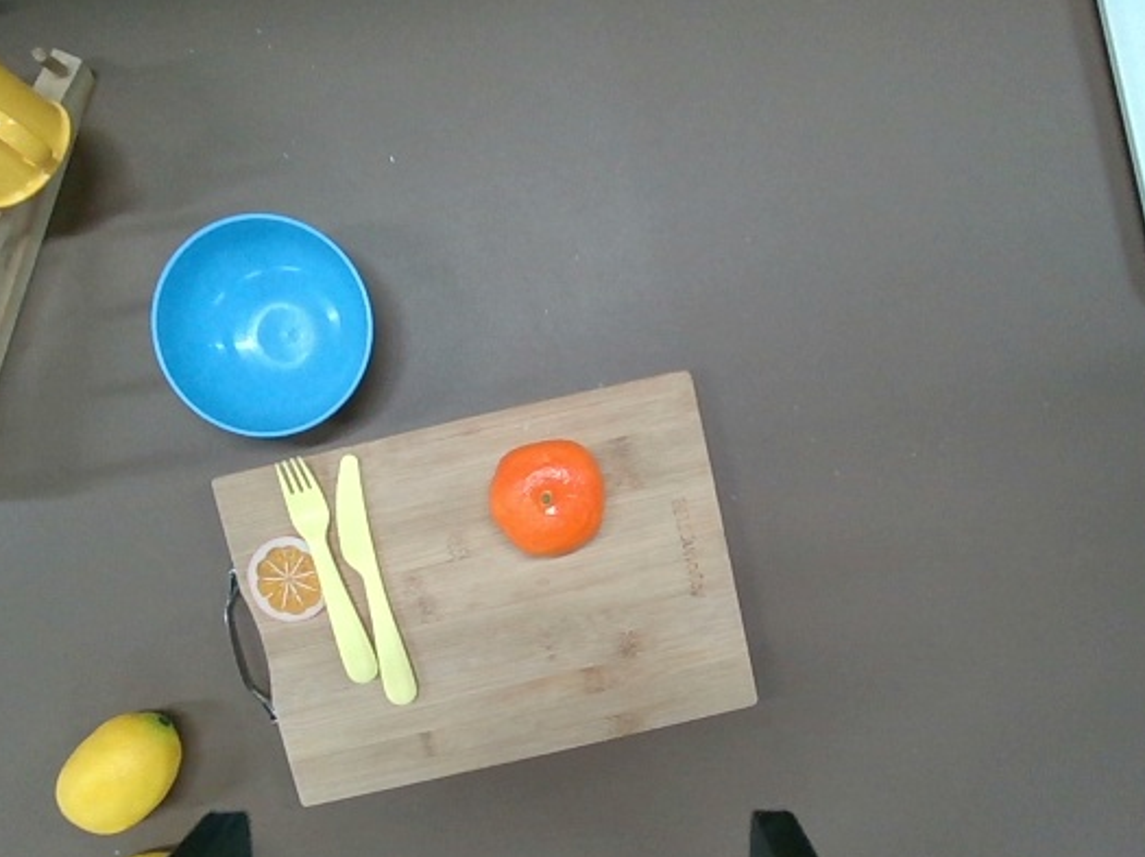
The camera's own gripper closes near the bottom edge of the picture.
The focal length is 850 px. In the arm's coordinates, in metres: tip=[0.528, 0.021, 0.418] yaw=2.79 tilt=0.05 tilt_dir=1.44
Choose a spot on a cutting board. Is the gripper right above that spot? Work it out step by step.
Cutting board: at (605, 642)
Going straight down, the gripper lands at: (533, 530)
Gap right in the image: about 0.047 m
Gap up in the image: about -0.086 m
Image right, in the arm's axes = (cos(yaw), sin(yaw)) = (cos(2.79), sin(2.79)) = (-0.939, 0.344)
Image up, in the arm's axes = (-sin(yaw), cos(yaw)) = (-0.344, -0.939)
Move = gap right * image right + gap up * image up = 0.047 * (-0.939, 0.344) + (-0.086) * (-0.344, -0.939) = (-0.015, 0.097) m
Goal = tip + move = (0.528, 0.021) + (-0.015, 0.097) = (0.513, 0.118) m
Distance to move = sqrt((-0.015)^2 + 0.097^2) = 0.098 m
Lined up (within 0.02 m)? 0.098 >= 0.02, so no
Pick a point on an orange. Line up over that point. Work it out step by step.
Orange: at (546, 485)
Going straight down, the gripper lands at: (533, 530)
Gap right in the image: about 0.008 m
Gap up in the image: about 0.027 m
Image right, in the arm's axes = (cos(yaw), sin(yaw)) = (cos(2.79), sin(2.79)) = (-0.939, 0.344)
Image up, in the arm's axes = (-sin(yaw), cos(yaw)) = (-0.344, -0.939)
Move = gap right * image right + gap up * image up = 0.008 * (-0.939, 0.344) + 0.027 * (-0.344, -0.939) = (-0.017, -0.023) m
Goal = tip + move = (0.528, 0.021) + (-0.017, -0.023) = (0.511, -0.002) m
Distance to move = sqrt((-0.017)^2 + (-0.023)^2) = 0.029 m
Already lined up (within 0.02 m)? 0.029 >= 0.02, so no
